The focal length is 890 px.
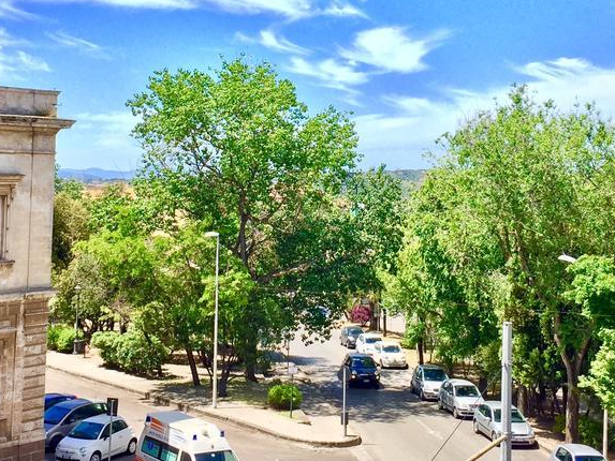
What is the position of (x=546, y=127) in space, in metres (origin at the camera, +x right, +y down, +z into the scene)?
(9.80, -4.25, 36.10)

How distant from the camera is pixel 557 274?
116ft

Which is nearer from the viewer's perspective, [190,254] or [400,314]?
[190,254]

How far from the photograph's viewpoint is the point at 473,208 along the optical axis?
121 ft

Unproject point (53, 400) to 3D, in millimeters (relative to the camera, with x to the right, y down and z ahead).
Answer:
(-9462, 6261, 33911)

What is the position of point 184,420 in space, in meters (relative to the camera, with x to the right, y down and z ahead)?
(-3.57, 5.46, 26.45)

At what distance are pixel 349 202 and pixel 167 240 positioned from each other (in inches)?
408

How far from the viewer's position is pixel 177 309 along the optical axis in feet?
130

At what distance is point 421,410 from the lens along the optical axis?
137 ft

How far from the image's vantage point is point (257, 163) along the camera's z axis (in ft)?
134

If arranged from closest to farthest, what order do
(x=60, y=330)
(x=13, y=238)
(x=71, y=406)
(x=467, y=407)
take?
1. (x=13, y=238)
2. (x=71, y=406)
3. (x=467, y=407)
4. (x=60, y=330)

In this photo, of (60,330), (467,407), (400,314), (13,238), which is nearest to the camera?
(13,238)

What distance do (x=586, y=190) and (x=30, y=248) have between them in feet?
69.8

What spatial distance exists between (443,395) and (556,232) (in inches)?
406

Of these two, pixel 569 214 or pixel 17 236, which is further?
pixel 569 214

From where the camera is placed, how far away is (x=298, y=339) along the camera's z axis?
66317 millimetres

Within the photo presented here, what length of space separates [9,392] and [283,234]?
64.9ft

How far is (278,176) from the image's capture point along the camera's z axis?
41593 mm

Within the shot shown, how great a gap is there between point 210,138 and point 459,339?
1523cm

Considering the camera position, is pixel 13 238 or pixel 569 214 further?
pixel 569 214

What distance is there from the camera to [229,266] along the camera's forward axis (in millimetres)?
40032

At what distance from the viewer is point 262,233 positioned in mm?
43927

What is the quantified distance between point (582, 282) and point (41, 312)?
17.3 m
